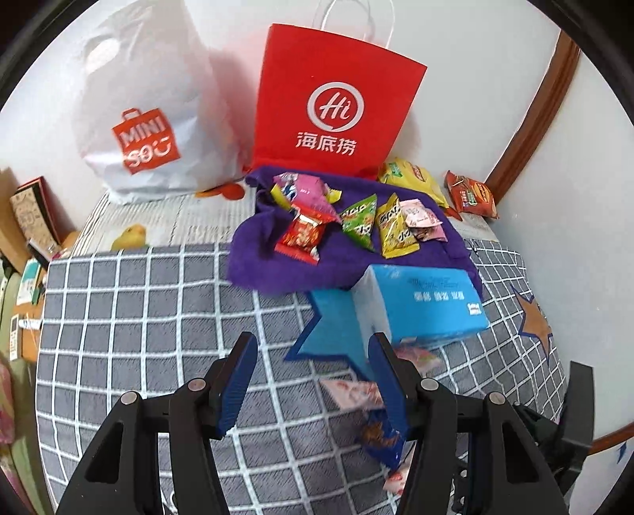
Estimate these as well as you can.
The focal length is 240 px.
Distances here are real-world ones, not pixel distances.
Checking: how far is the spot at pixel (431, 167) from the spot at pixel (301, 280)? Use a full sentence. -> A string stretched from the spot at pixel (431, 167) to the spot at pixel (301, 280) would measure 50.5 cm.
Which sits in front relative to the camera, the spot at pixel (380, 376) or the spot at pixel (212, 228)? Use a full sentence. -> Between the spot at pixel (380, 376) and the spot at pixel (212, 228), the lens is nearest to the spot at pixel (380, 376).
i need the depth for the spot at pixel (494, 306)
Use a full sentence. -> The range from the camera to the spot at pixel (494, 306) is 33.1 cm.
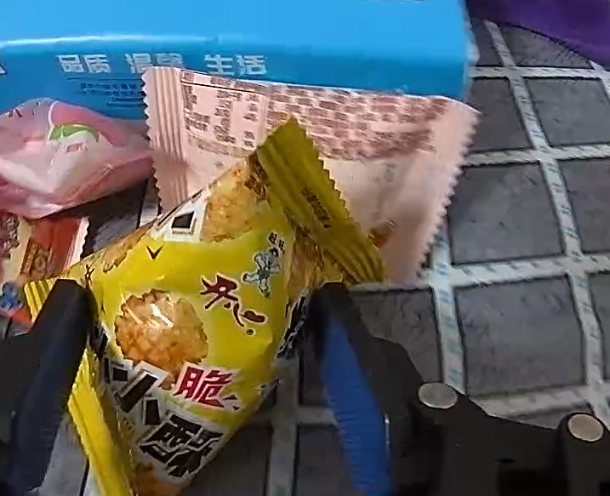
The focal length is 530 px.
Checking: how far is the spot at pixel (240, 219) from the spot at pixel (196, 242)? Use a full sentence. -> A string stretched from the spot at pixel (240, 219) to the spot at pixel (196, 242) would measure 0.9 cm.
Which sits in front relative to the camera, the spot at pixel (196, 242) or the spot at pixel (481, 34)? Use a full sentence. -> Between the spot at pixel (196, 242) and the spot at pixel (481, 34), the lens is nearest to the spot at pixel (196, 242).
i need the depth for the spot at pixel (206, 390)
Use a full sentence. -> The range from the camera to the spot at pixel (206, 390) is 10.0 cm.
